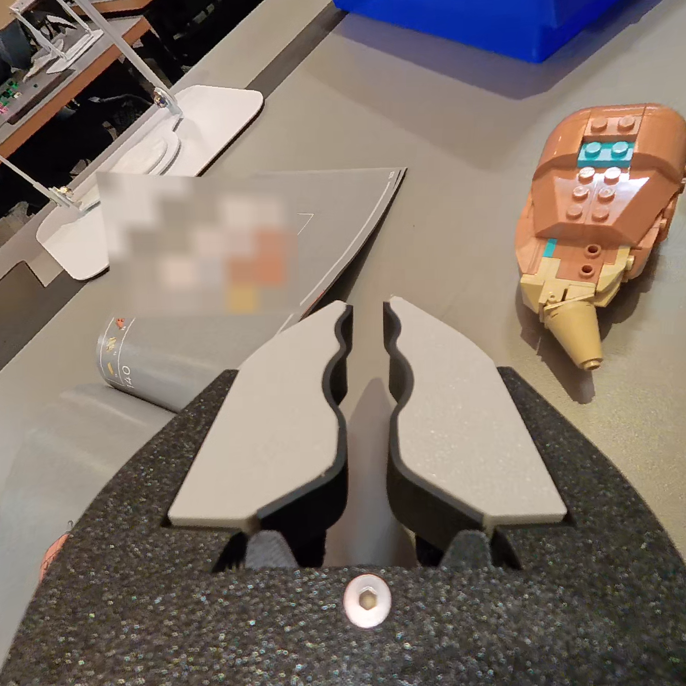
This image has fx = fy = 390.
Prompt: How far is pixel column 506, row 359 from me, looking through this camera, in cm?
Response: 15.5 centimetres

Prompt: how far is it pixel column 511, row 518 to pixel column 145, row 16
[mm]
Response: 1898 millimetres

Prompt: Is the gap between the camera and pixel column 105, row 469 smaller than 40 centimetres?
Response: Yes

